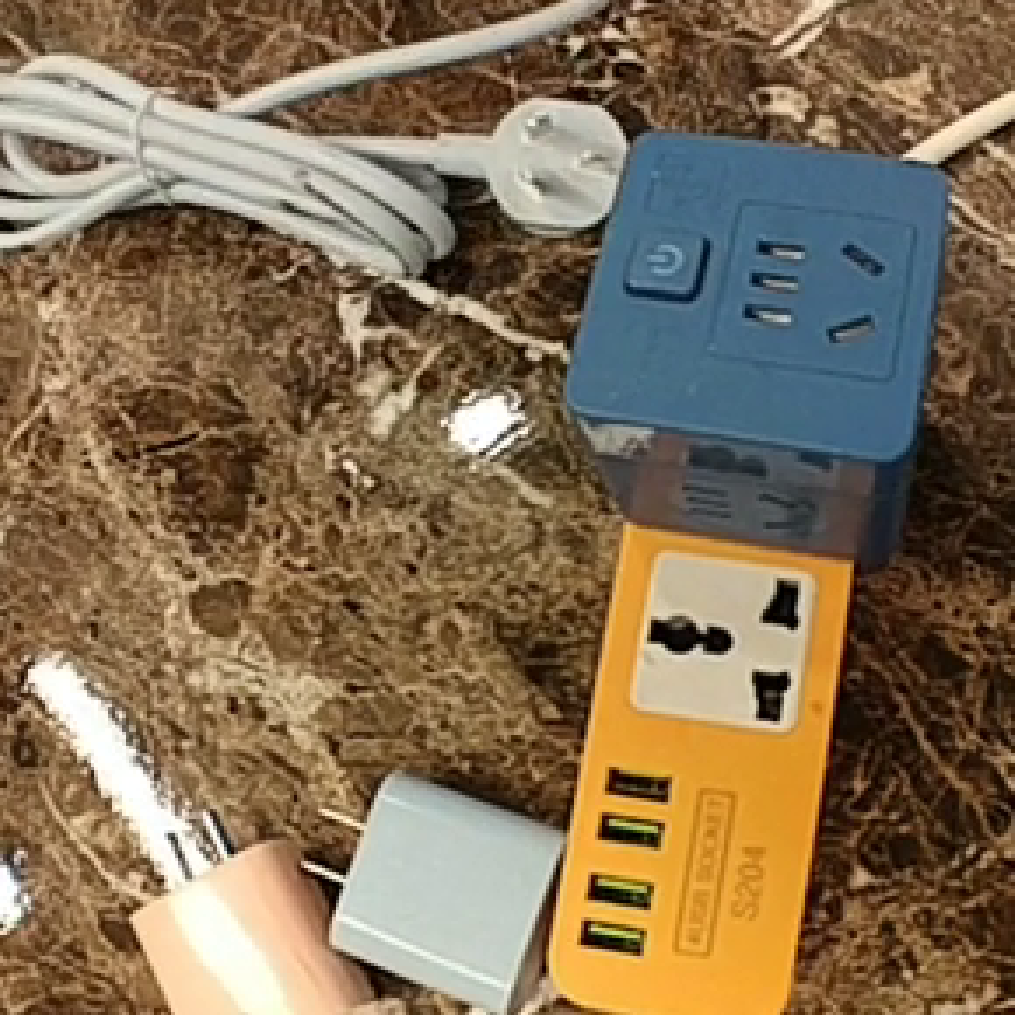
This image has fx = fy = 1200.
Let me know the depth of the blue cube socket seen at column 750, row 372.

0.194 meters

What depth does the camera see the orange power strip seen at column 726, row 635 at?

0.245 meters

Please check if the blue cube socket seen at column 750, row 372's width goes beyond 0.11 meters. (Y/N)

N

